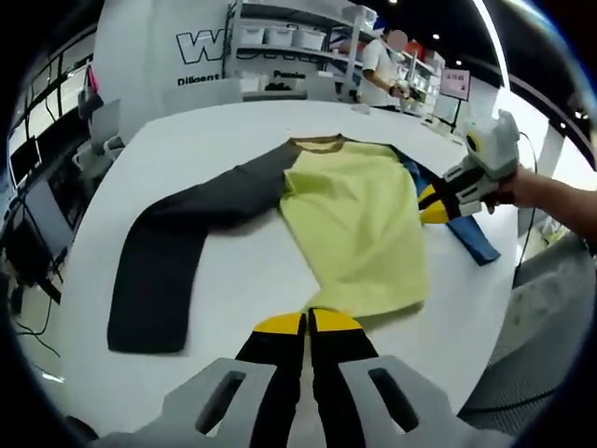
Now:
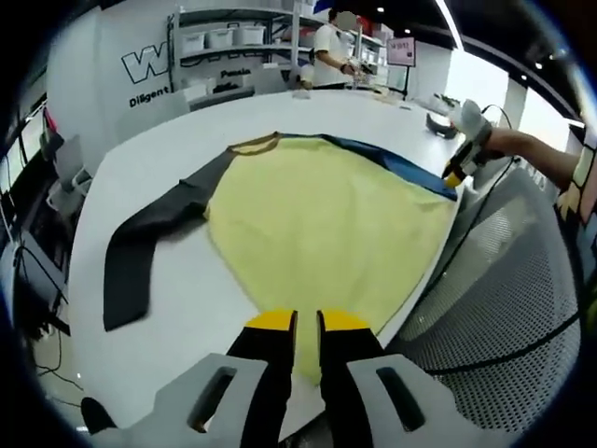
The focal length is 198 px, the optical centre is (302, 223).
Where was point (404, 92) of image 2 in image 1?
[452, 126]
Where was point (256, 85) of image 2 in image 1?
[310, 91]
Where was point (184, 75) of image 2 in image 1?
[238, 66]
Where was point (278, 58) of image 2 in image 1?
[332, 68]
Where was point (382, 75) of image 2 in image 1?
[430, 104]
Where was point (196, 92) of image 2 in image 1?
[248, 85]
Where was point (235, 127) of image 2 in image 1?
[297, 124]
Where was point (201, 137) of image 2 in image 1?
[259, 126]
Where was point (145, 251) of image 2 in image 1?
[178, 244]
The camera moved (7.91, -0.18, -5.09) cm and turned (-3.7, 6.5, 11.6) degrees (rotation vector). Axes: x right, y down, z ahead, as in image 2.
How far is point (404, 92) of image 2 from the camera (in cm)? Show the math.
Same point in image 1: (452, 126)
Lens distortion: too large to triangulate
Depth ≈ 169.9 cm
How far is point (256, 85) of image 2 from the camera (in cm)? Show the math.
Same point in image 1: (310, 91)
Lens distortion: too large to triangulate
Depth ≈ 187.3 cm
